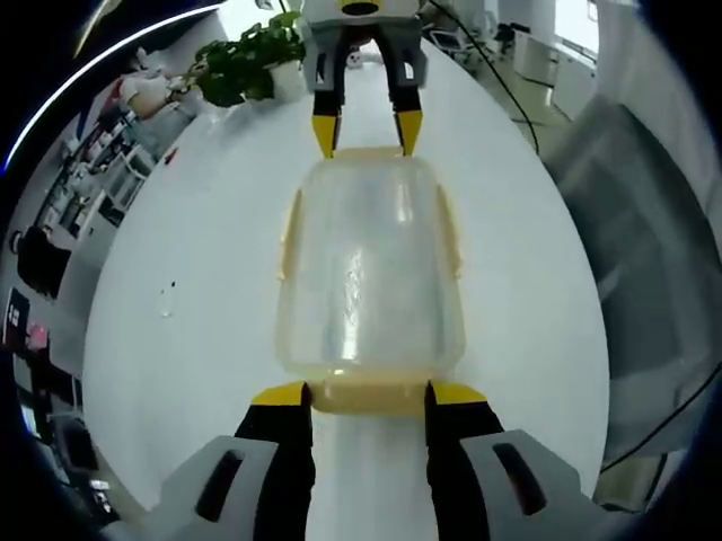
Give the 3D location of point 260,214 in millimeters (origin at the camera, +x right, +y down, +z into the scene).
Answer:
(-152, -80, 311)

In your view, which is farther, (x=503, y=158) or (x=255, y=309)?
(x=503, y=158)

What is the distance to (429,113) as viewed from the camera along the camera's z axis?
363 millimetres

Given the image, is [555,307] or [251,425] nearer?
[251,425]

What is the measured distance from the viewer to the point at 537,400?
155 mm

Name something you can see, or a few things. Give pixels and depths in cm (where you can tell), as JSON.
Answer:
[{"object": "white round tabletop", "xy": [169, 339], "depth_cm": 24.9}, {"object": "leafy potted plant", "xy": [251, 59]}]

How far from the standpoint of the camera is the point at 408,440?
165 mm

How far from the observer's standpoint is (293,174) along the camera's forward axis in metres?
0.338

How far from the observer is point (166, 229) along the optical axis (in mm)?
367

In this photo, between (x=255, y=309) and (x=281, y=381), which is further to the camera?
(x=255, y=309)

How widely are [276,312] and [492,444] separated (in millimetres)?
231

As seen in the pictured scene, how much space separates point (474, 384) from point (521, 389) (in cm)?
4.9

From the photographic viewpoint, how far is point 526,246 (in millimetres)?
223

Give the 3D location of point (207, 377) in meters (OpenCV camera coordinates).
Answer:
(-0.190, 0.126, 0.218)

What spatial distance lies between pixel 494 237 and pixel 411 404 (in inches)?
7.97

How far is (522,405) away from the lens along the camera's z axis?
0.516 ft

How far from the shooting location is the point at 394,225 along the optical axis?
8.07 inches
